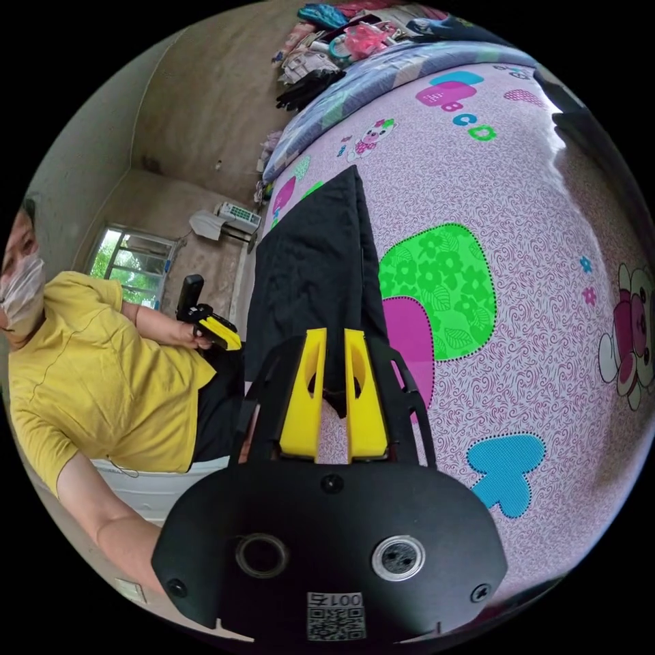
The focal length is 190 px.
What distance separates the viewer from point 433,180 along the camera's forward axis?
0.170 metres

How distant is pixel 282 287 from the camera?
0.315 metres

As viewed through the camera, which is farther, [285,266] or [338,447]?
[285,266]

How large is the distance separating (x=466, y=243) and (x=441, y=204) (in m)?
0.061

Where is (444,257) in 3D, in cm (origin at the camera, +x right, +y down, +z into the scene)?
(11.5, -7.6, 16.2)

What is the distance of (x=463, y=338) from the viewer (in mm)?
144

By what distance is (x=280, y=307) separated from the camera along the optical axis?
1.007ft

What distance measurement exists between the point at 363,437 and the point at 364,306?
6.37 inches

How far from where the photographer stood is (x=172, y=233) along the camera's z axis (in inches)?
76.24

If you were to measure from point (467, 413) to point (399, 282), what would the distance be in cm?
14.5

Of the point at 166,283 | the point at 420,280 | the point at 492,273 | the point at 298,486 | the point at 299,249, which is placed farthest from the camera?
the point at 166,283

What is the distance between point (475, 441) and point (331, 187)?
15.45 inches

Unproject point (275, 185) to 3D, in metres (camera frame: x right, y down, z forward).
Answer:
(-0.194, -0.545, 0.571)

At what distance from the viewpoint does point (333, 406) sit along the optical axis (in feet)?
0.738

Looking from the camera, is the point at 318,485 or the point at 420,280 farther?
the point at 420,280

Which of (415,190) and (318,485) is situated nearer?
(318,485)

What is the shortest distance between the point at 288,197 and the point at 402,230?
0.425m

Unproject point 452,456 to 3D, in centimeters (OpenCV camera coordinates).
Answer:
(11.1, 10.9, 13.1)

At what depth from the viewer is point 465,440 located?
127mm

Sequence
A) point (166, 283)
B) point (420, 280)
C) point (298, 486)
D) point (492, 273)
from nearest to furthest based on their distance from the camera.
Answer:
point (298, 486), point (492, 273), point (420, 280), point (166, 283)

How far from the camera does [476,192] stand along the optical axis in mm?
133

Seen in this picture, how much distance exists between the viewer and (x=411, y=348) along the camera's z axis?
0.587 ft
